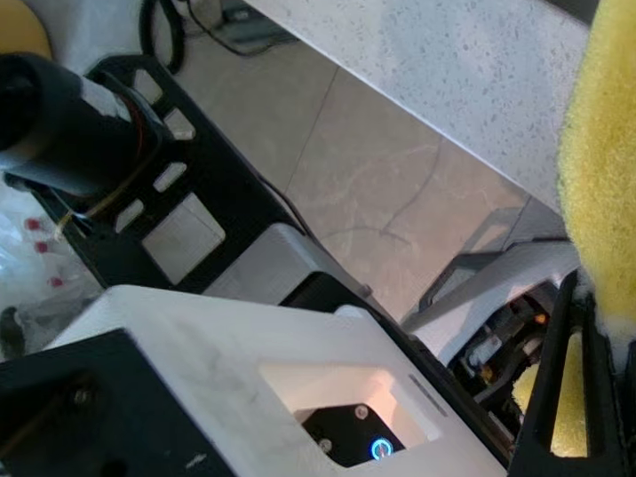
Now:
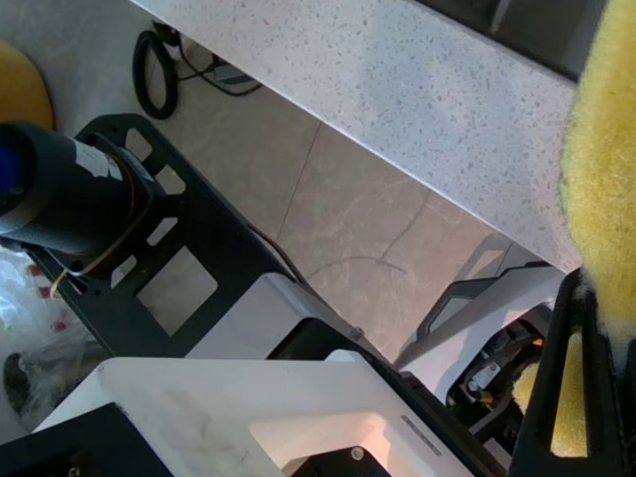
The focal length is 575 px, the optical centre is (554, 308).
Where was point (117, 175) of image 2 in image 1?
[125, 115]
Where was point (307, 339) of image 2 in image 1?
[315, 294]
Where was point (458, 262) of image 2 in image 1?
[463, 236]
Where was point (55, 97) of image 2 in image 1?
[57, 48]
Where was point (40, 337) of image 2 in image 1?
[36, 293]
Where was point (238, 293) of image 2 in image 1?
[246, 243]
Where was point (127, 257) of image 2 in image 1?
[133, 201]
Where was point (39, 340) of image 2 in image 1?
[35, 295]
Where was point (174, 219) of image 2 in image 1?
[183, 165]
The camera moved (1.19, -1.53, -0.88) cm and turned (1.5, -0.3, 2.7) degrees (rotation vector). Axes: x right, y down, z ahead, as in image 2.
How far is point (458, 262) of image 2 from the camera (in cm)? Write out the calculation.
In image 1: (463, 236)
Lens distortion: small
Corrected for the turn = (463, 236) rotated by (-1.5, 0.3, -2.7) degrees = (463, 256)
Disparity in y = 256 - 262 = -6 px, too small to triangulate
Estimated depth ≈ 137.4 cm
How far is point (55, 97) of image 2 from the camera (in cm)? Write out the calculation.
In image 1: (57, 48)
Lens distortion: small
Corrected for the turn = (57, 48) rotated by (-1.5, 0.3, -2.7) degrees = (56, 90)
Disparity in y = 90 - 97 = -7 px, too small to triangulate
Estimated depth ≈ 178.8 cm
